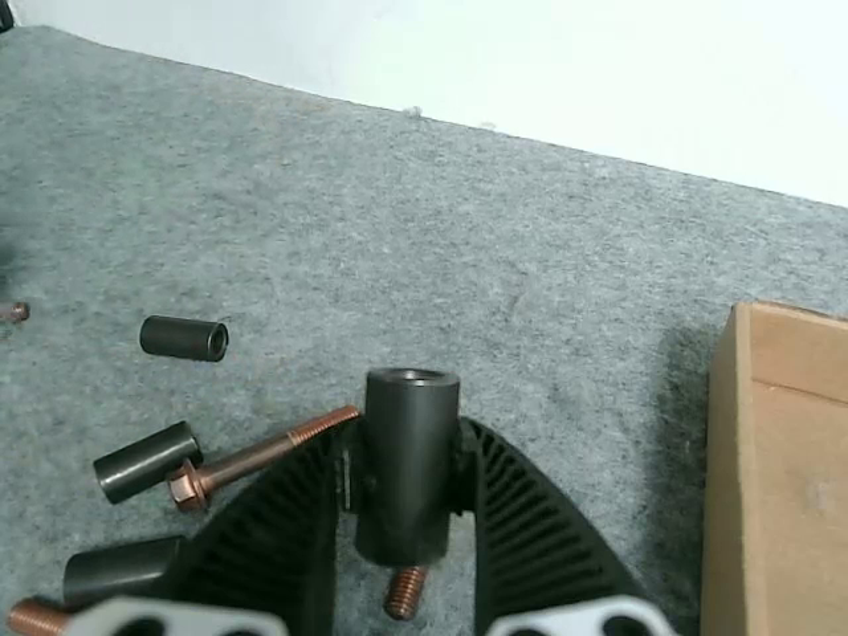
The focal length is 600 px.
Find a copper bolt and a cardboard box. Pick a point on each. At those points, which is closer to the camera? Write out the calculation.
Copper bolt: pixel (407, 582), depth ≈ 19.1 cm
Cardboard box: pixel (775, 522), depth ≈ 21.4 cm
Compare the depths: 19.1 < 21.4
Closer: copper bolt
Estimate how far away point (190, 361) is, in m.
0.266
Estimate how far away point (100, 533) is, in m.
0.206
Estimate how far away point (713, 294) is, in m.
0.311
